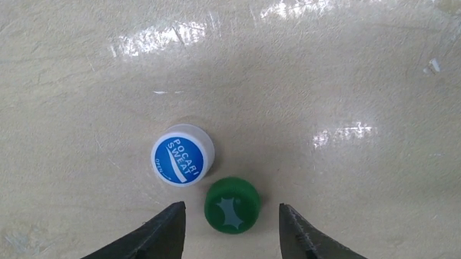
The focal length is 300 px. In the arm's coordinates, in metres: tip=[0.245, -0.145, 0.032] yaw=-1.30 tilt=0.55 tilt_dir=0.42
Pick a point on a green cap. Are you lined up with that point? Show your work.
Green cap: at (233, 204)
Where the gripper would land: (232, 204)
Error right in the picture ≈ 0.000 m
Error up in the picture ≈ 0.000 m
Picture right, in the arm's axes = (cos(yaw), sin(yaw)) = (cos(-1.30), sin(-1.30)) = (0.267, -0.964)
Picture up, in the arm's axes = (-sin(yaw), cos(yaw)) = (0.964, 0.267)
Move = error right * picture right + error up * picture up = 0.000 * (0.267, -0.964) + 0.000 * (0.964, 0.267) = (0.000, 0.000) m
Goal = tip + move = (0.245, -0.145) + (0.000, 0.000) = (0.245, -0.145) m
Distance to move = sqrt(0.000^2 + 0.000^2) = 0.000 m
Lined up (within 0.02 m)? 0.000 < 0.02, so yes
